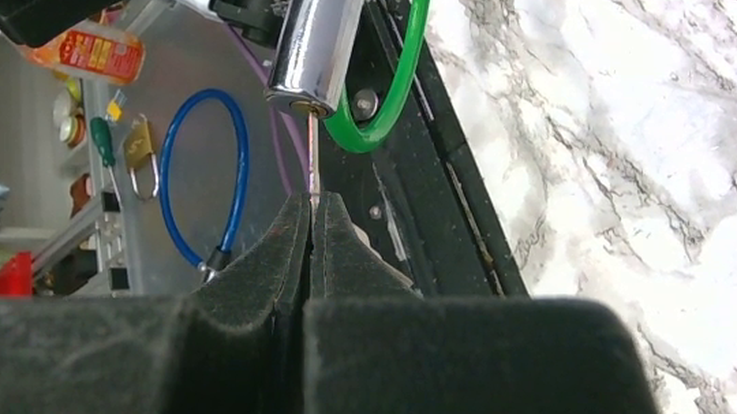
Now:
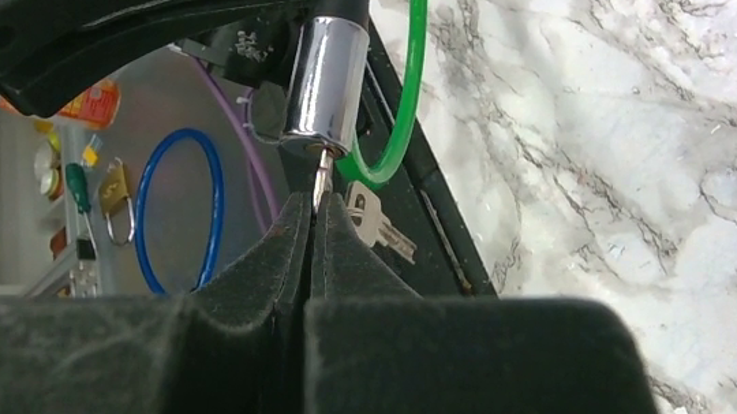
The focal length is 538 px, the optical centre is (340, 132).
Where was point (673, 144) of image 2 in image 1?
[708, 133]
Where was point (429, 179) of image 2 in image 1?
[455, 153]
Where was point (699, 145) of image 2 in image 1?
[735, 136]
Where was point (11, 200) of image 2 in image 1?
[32, 145]
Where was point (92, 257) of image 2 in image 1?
[116, 210]
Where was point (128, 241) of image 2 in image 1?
[153, 196]
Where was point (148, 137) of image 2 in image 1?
[172, 95]
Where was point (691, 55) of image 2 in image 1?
[735, 43]
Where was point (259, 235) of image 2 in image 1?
[284, 198]
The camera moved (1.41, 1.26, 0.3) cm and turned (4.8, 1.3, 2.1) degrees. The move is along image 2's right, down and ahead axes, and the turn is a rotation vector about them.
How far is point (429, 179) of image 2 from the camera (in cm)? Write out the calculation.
Same point in image 1: (455, 153)
Lens distortion: small
With the camera's turn undone = (455, 153) rotated by (-4.8, -1.3, -2.1) degrees = (445, 194)
Parallax in x = 445 - 429 = 16 px
Pixels from centre = 445 - 340 = 105 px
Depth = (focal length * move right - pixels from centre * move ahead) / parallax = (538 * 1.41 - 105 * 0.3) / 16 = (758.58 - 31.5) / 16 = 727.08 / 16 = 45.4 cm
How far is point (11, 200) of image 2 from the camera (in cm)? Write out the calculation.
Same point in image 1: (32, 145)
Lens distortion: small
With the camera's turn undone = (32, 145) rotated by (-4.8, -1.3, -2.1) degrees = (15, 203)
Parallax in x = 15 - 11 = 4 px, too small to triangulate
Depth: about 227.9 cm
